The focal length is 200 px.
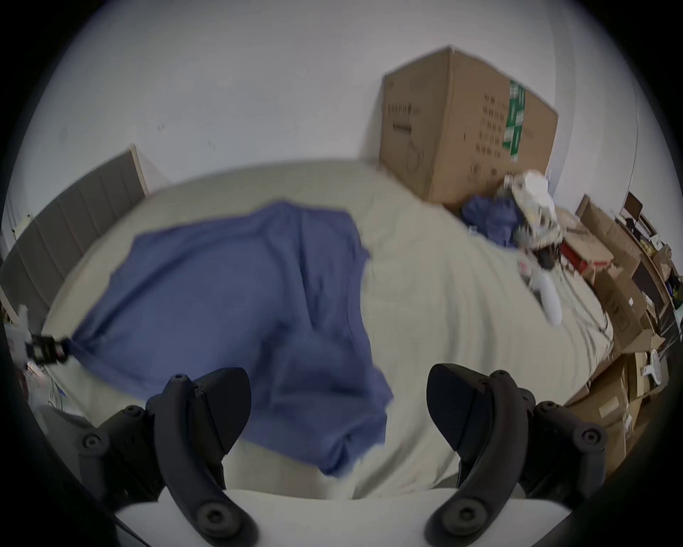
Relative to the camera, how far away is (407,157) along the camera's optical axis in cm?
63.6

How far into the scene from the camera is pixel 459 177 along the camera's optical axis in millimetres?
497

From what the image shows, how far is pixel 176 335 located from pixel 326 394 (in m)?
0.226

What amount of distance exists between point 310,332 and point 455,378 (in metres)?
0.182

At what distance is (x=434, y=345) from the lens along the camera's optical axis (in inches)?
9.03

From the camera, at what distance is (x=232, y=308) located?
0.858 ft

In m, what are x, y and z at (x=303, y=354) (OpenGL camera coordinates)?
(-0.042, -0.089, -0.210)

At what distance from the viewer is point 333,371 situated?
7.79 inches

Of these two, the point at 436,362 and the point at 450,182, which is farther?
the point at 450,182

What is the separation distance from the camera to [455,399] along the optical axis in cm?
7.0

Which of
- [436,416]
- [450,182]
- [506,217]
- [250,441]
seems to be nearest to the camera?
[436,416]

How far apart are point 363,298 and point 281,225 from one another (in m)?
0.227

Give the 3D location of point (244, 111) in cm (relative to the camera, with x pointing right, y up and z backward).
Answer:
(-49.1, 82.4, -72.9)

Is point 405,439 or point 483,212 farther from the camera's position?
point 483,212

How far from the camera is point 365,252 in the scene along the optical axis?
35.4 cm

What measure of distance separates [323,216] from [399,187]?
368 mm

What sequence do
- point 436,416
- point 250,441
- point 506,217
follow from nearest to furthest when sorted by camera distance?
point 436,416
point 250,441
point 506,217

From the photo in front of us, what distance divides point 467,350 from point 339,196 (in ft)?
1.596

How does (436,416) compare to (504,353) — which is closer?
(436,416)

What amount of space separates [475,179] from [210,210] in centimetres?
81.4

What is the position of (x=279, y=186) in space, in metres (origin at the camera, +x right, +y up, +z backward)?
(-0.205, 0.286, -0.606)

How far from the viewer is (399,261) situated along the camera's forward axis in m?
0.344

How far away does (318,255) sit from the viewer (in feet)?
1.092
